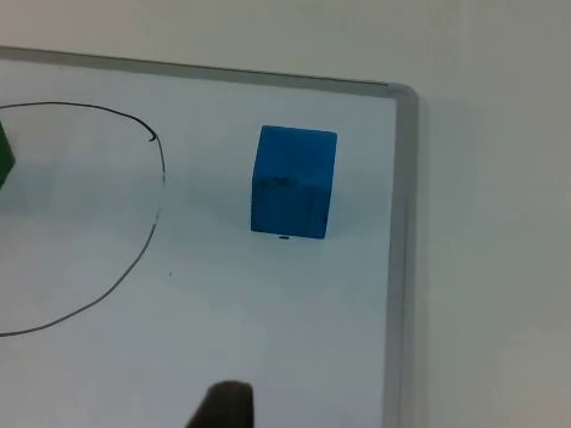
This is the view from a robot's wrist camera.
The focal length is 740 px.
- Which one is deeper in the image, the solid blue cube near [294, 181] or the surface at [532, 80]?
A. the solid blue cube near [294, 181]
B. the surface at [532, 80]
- B
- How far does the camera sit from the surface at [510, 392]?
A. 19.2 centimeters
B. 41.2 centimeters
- B
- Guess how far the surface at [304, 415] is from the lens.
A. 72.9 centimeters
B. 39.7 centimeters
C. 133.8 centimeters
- B
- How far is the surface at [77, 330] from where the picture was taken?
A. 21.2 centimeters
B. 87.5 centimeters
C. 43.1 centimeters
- C
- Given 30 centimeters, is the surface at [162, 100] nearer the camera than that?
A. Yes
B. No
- B
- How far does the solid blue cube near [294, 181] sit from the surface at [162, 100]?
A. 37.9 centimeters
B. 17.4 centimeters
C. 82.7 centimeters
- B
